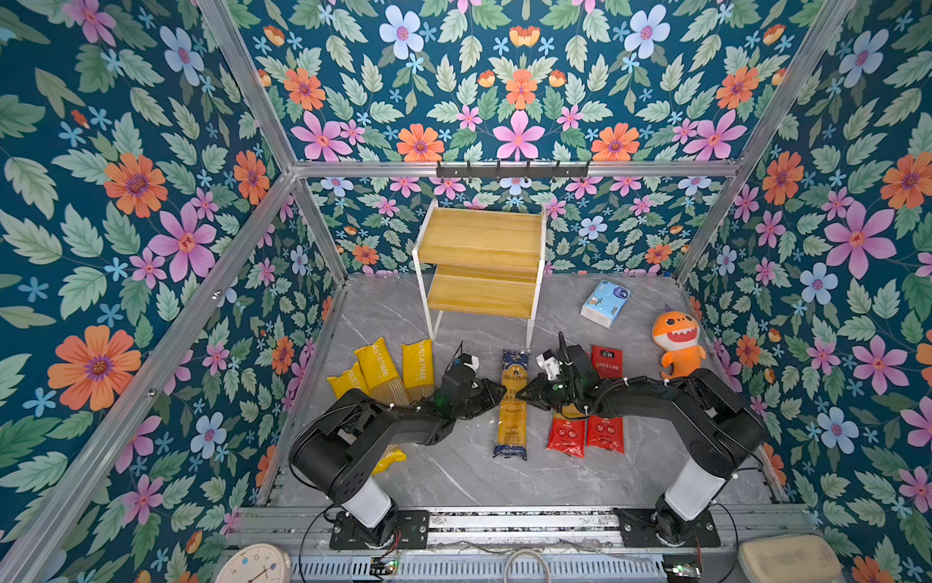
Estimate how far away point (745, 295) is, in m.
0.960
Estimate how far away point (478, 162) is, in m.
0.951
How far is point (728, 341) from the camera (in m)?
1.042
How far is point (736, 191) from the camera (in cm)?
97.9
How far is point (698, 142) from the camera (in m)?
0.912
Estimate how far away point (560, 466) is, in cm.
84.8
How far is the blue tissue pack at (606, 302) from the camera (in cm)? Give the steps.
Edge pixels: (590, 294), (623, 311)
Physical size ≈ 10.8 cm
Apparent size = sqrt((623 - 590)^2 + (311 - 294)^2) = 37 px
Focal length ≈ 360 px
Depth = focal length * physical size / apparent size = 360 * 10.8 / 37 = 105.1 cm
